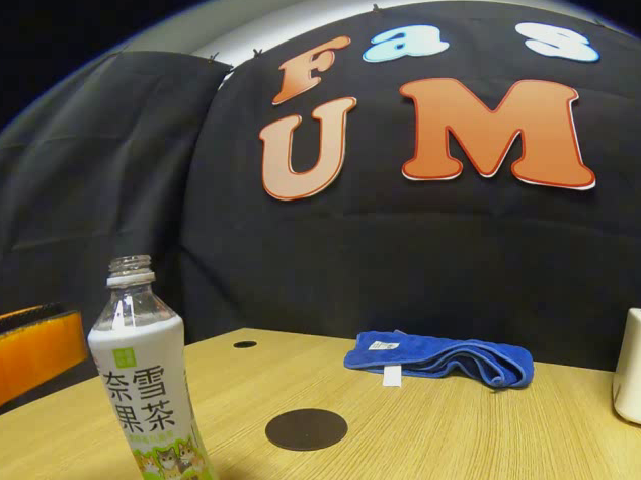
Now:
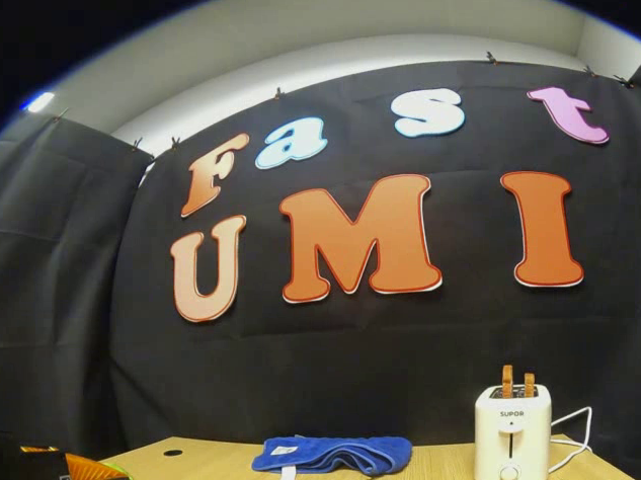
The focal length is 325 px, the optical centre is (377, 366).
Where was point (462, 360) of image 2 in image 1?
[604, 272]
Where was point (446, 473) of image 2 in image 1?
[575, 399]
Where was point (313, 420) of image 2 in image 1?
[419, 317]
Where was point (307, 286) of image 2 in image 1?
[433, 164]
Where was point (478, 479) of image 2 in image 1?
[621, 410]
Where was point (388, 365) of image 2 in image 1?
[524, 263]
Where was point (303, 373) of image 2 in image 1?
[419, 261]
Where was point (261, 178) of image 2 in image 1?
[372, 69]
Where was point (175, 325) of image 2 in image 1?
[261, 205]
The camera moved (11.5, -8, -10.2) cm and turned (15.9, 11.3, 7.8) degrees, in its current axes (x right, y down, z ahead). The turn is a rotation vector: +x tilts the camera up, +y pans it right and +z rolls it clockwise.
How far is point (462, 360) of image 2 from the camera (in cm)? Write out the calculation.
In image 1: (604, 272)
Lens distortion: too large to triangulate
Depth ~ 67.4 cm
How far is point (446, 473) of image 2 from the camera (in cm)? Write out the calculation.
In image 1: (575, 399)
Lens distortion: too large to triangulate
Depth ~ 57.7 cm
